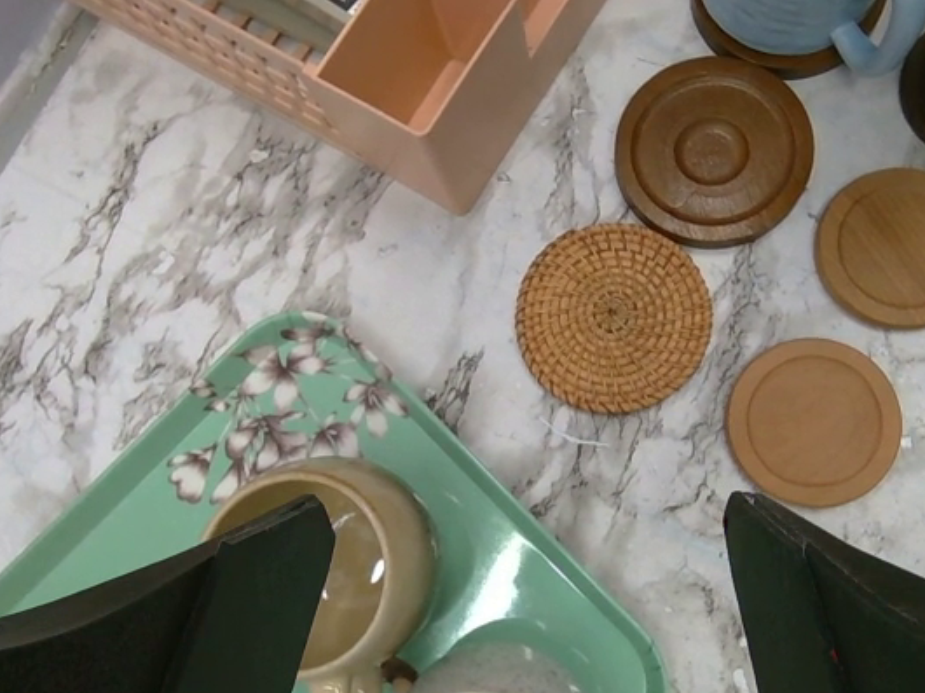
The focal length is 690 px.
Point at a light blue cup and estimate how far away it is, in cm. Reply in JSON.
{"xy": [768, 23], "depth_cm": 35.9}
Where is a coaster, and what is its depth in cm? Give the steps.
Location: (613, 315)
Opposite edges: (515, 319), (711, 319)
Size in the image = 711 − 515 = 196 px
Real size ≈ 10.6 cm
Depth = focal length × real size ÷ size in the image = 690 × 10.6 ÷ 196 = 37.3 cm
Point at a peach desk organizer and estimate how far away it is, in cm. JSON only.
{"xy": [426, 88], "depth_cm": 39.7}
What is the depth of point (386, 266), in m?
0.394
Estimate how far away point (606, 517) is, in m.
0.366
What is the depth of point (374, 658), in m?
0.290
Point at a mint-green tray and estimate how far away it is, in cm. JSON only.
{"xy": [299, 390], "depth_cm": 38.4}
